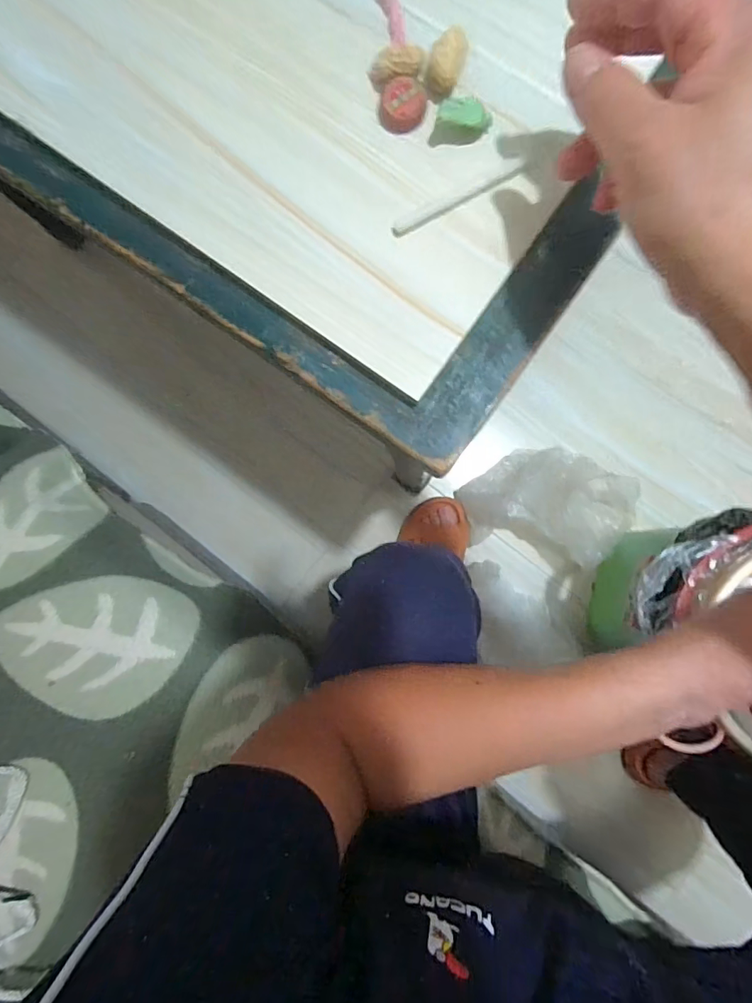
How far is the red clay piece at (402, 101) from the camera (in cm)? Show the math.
Opposite edges: (400, 75), (400, 135)
Physical size ≈ 3.2 cm
Apparent size = 135 - 75 = 60 px
Focal length ≈ 480 px
Distance from the camera = focal length · physical size / apparent size = 480 · 3.2 / 60 = 25.6 cm
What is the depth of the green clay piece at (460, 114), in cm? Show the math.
Opposite edges: (437, 107), (492, 120)
Physical size ≈ 2.9 cm
Apparent size = √((492 - 437)² + (120 - 107)²) = 57 px
Distance from the camera = focal length · physical size / apparent size = 480 · 2.9 / 57 = 24.4 cm
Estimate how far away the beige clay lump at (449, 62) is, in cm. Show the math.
Opposite edges: (460, 27), (432, 96)
Physical size ≈ 4.0 cm
Apparent size = √((460 - 432)² + (96 - 27)²) = 74 px
Distance from the camera = focal length · physical size / apparent size = 480 · 4.0 / 74 = 25.9 cm
